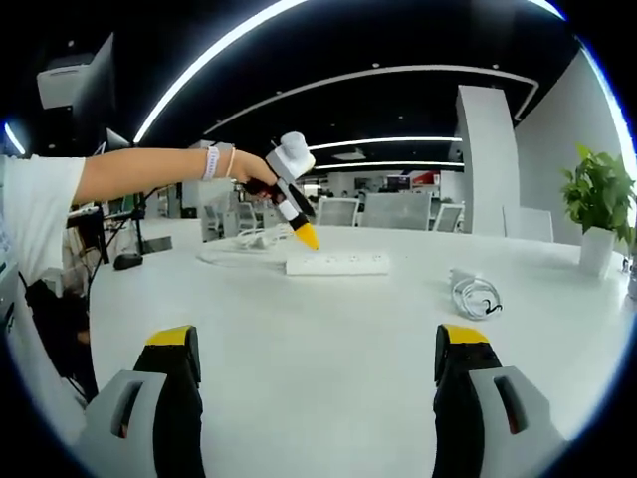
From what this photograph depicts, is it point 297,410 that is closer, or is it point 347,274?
point 297,410

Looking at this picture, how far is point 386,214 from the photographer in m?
1.256

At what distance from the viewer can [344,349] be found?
19.0 centimetres

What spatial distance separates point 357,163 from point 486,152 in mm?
3247

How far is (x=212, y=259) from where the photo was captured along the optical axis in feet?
1.663

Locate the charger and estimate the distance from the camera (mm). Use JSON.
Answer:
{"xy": [475, 296], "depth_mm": 262}

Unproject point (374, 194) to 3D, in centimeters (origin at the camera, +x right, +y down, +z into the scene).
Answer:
(37.6, -29.0, 132.5)

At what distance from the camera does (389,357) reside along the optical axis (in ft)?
0.562

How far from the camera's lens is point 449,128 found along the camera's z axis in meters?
3.186

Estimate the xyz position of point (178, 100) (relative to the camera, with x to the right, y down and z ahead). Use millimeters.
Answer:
(-2313, -2320, 2368)

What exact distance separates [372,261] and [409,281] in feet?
0.276

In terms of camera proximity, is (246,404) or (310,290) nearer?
(246,404)

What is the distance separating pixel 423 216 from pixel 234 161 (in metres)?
1.068

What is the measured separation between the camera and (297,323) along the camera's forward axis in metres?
0.241

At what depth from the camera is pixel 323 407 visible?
0.117m

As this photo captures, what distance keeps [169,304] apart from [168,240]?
198.0cm

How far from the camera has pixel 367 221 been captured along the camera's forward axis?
4.431 feet

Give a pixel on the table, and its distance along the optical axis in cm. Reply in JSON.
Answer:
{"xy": [338, 339], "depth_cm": 20.8}

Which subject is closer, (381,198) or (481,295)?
(481,295)
